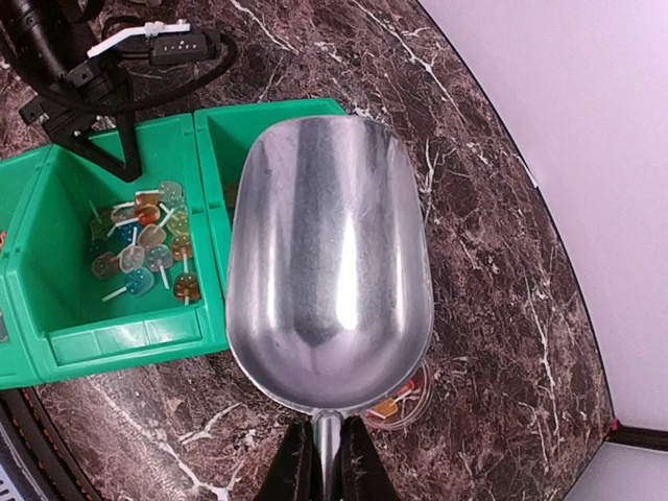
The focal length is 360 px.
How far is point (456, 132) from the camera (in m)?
0.46
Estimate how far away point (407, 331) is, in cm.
9.6
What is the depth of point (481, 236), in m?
0.44
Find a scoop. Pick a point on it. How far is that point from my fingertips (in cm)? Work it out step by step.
Where the fingertips would meet: pixel (325, 432), depth ≈ 9.4 cm
Scoop: pixel (330, 308), depth ≈ 9.9 cm
Ahead = object depth - fingertip depth = 9.9 - 9.4 = 0.5 cm
Right of the fingertips ≈ 0.1 cm
Down from the fingertips ≈ -3.6 cm
Distance = √(ahead² + right² + down²) = √(0.5² + 0.1² + (-3.6)²) = 3.6 cm
